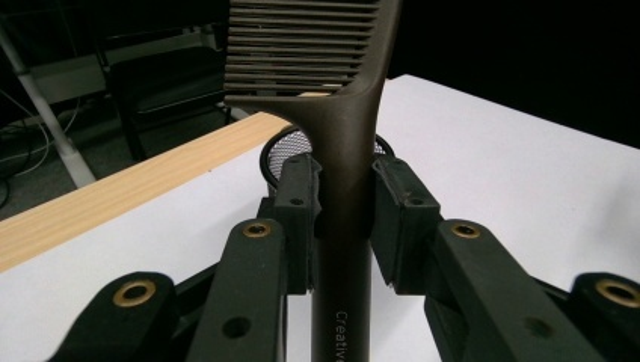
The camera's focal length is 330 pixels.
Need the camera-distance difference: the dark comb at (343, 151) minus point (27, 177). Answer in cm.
-119.9

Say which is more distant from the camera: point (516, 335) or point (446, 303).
point (446, 303)

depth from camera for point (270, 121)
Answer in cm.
48.1

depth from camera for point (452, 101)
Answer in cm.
50.3

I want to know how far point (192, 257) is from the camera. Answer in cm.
27.1

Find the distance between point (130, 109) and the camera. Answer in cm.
94.0

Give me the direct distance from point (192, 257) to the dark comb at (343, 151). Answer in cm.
21.9

